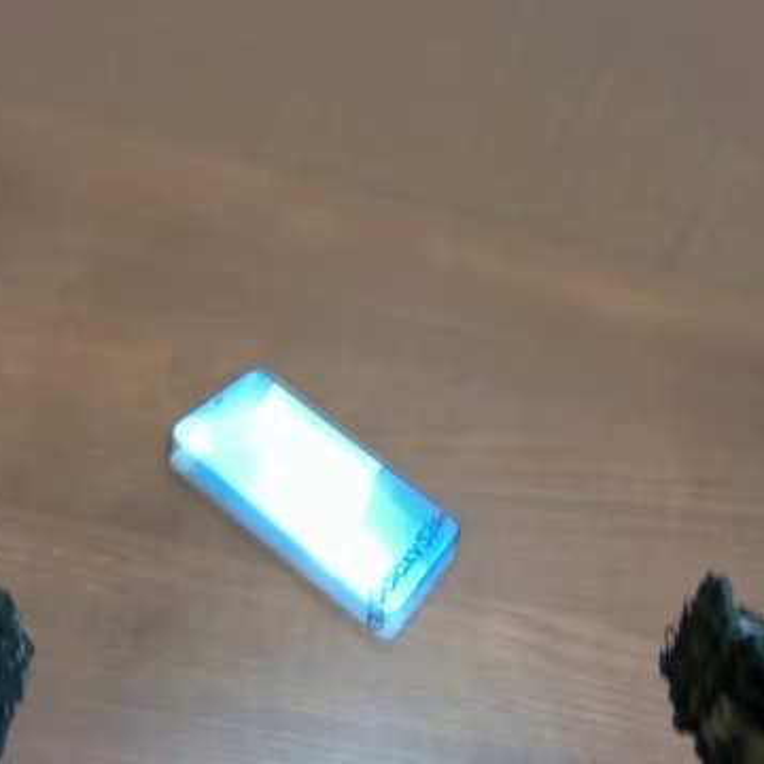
Sideways distance, fingertips to the slim rectangular smartphone, in cm?
Answer: left: 0.7 centimeters
What's the approach distance from the fingertips to the slim rectangular smartphone, in cm?
Answer: around 22.5 centimeters
